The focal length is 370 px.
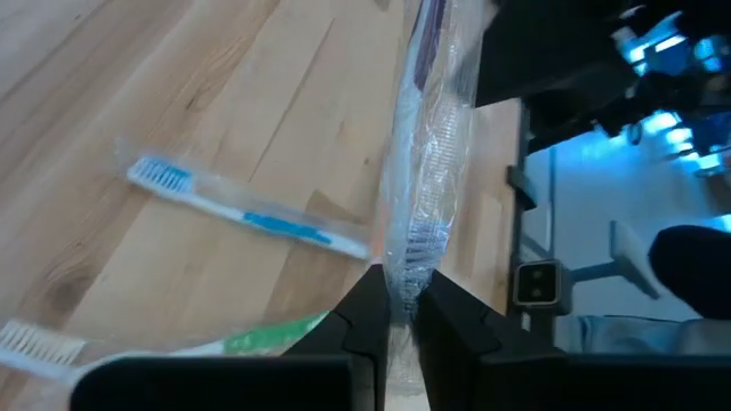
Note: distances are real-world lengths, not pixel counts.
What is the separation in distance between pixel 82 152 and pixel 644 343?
0.947 metres

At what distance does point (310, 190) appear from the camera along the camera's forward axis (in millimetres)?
267

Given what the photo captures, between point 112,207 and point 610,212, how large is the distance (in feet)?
10.354

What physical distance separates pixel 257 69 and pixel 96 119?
0.361 feet

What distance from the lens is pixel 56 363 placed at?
0.513ft

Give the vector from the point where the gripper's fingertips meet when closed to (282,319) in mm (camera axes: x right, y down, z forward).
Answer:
(-63, 49, 120)

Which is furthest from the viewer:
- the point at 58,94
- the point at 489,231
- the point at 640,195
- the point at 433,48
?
the point at 640,195

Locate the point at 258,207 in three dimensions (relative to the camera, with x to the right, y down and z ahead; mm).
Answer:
(-71, -1, 240)

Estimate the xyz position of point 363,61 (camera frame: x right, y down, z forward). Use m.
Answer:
(-0.004, -0.136, 0.339)

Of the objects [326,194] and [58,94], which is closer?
[58,94]

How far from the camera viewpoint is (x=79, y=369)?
0.162 m

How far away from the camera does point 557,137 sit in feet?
2.334

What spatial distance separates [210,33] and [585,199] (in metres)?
2.743

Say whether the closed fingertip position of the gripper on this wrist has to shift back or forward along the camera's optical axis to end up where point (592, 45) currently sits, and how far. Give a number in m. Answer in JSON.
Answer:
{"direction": "forward", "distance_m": 0.022}

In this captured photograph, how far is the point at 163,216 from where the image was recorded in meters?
0.205

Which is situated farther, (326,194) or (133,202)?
(326,194)

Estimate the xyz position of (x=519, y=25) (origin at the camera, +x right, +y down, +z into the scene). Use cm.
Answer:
(5.3, -6.5, 12.9)

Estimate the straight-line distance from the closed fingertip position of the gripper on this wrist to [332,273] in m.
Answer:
0.157

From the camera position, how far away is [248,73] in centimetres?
26.2

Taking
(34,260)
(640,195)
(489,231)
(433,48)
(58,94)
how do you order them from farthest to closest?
1. (640,195)
2. (489,231)
3. (58,94)
4. (34,260)
5. (433,48)

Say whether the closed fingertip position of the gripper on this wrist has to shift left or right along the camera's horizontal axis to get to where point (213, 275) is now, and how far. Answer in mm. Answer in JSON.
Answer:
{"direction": "left", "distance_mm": 99}

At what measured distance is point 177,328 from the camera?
0.637 ft

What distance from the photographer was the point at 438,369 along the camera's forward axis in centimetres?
7.7

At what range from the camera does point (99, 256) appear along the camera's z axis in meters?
0.183

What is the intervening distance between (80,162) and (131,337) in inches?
3.66

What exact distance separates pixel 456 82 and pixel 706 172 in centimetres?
528.7

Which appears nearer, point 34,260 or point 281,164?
point 34,260
